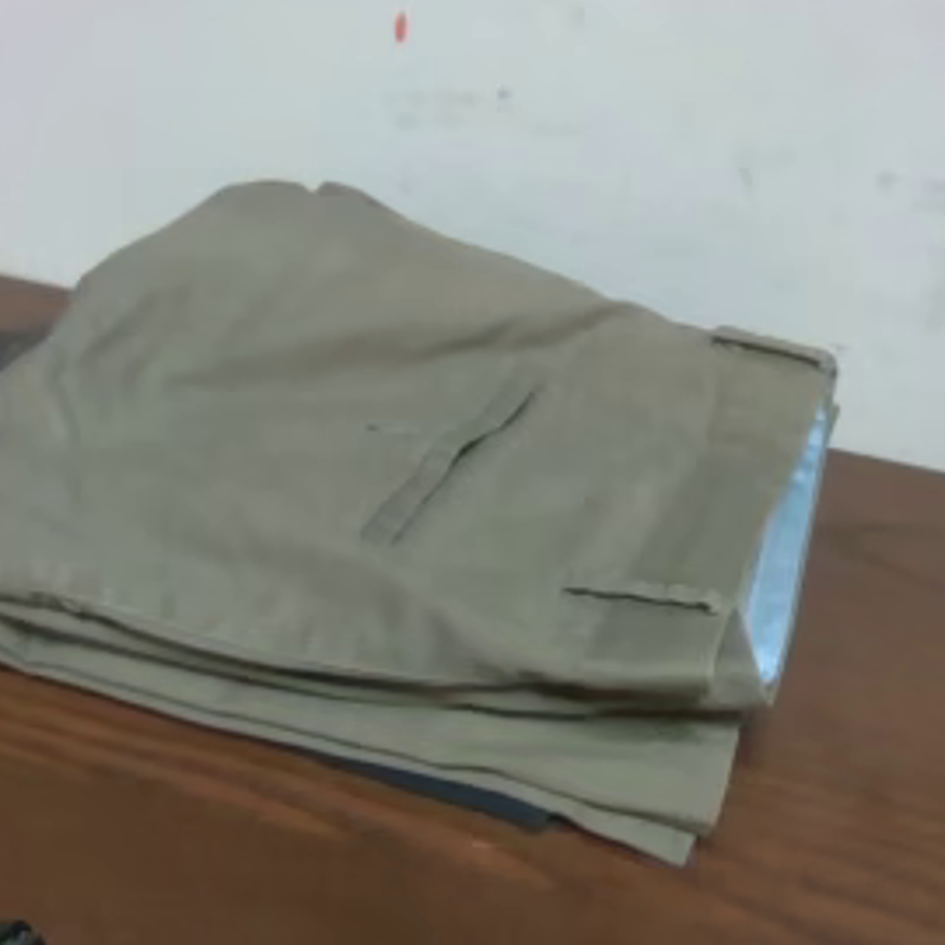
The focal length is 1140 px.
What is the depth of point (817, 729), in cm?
39.9
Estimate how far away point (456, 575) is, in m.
0.34
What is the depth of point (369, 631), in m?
0.33
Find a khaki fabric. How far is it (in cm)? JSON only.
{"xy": [348, 502], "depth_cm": 36.4}
